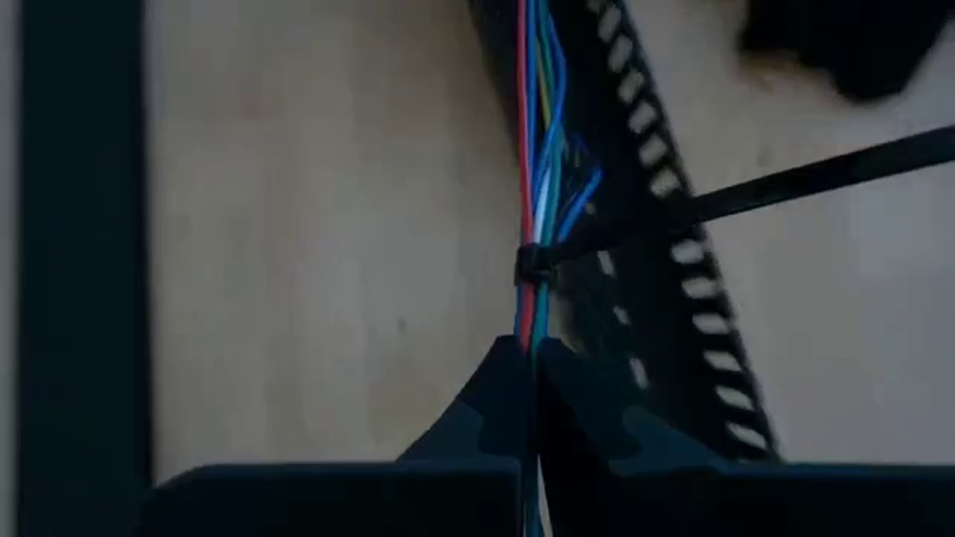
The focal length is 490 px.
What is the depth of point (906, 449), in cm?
20.4
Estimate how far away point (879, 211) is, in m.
0.21
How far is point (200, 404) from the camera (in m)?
0.20
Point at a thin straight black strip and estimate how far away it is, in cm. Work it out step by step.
Position in the image: (84, 442)
Edge pixels: (18, 268), (145, 268)
Apparent size = 145 - 18 = 127 px
Actual size: about 5.3 cm
Distance from the camera = focal length * actual size / apparent size = 490 * 5.3 / 127 = 20.4 cm
